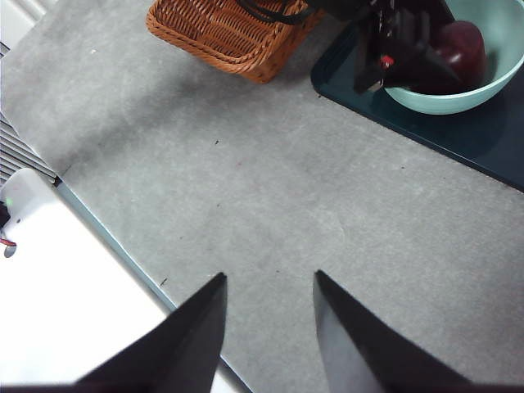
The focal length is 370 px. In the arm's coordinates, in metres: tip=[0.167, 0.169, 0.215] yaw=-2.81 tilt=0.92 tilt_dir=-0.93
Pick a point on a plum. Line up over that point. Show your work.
Plum: pixel (463, 45)
Going straight down, the gripper lands at: (361, 345)
Gap right in the picture ≈ 0.109 m
Gap up in the picture ≈ 0.204 m
Picture right, in the arm's axes = (cos(yaw), sin(yaw)) = (cos(-2.81), sin(-2.81)) = (-0.946, -0.326)
Picture up, in the arm's axes = (-sin(yaw), cos(yaw)) = (0.326, -0.946)
Move = gap right * picture right + gap up * picture up = 0.109 * (-0.946, -0.326) + 0.204 * (0.326, -0.946) = (-0.037, -0.229) m
New position = tip + move = (0.167, 0.169) + (-0.037, -0.229) = (0.130, -0.060) m
Length of the move = sqrt((-0.037)^2 + (-0.229)^2) = 0.232 m
Lined up before moving (within 0.02 m)? 0.232 >= 0.02, so no
